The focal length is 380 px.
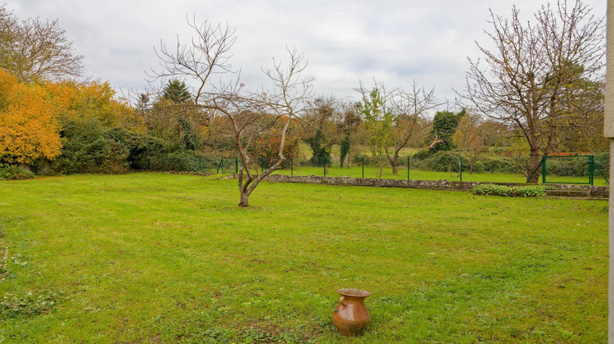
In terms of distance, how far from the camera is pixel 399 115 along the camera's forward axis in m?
20.7

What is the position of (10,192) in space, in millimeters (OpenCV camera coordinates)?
(-10579, 744, 13703)

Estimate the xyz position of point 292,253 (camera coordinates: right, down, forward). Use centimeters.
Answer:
(-24, 138, 652)

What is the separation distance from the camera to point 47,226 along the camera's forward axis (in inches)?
328

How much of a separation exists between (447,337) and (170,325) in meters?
2.73

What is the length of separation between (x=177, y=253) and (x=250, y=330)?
3126 millimetres

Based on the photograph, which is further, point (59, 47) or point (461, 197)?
point (59, 47)

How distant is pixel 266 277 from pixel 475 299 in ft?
8.72

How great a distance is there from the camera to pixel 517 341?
3.51 meters

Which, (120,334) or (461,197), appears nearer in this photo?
(120,334)

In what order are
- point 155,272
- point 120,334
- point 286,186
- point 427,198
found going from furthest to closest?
point 286,186 → point 427,198 → point 155,272 → point 120,334

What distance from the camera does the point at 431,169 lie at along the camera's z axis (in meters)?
24.5

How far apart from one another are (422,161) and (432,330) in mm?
22277

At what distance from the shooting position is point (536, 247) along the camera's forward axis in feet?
22.2

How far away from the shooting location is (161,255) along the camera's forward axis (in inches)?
250

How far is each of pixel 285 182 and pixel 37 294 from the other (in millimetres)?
15746

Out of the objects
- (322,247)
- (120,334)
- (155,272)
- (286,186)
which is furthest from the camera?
(286,186)

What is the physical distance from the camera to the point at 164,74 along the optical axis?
30.5ft

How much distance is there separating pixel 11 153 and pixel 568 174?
27.6 metres

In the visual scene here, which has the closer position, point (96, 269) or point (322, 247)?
point (96, 269)

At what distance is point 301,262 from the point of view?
237 inches

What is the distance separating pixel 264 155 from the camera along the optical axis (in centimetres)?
2406

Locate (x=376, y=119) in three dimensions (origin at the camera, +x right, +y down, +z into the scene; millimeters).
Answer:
(3719, -2805, 20422)
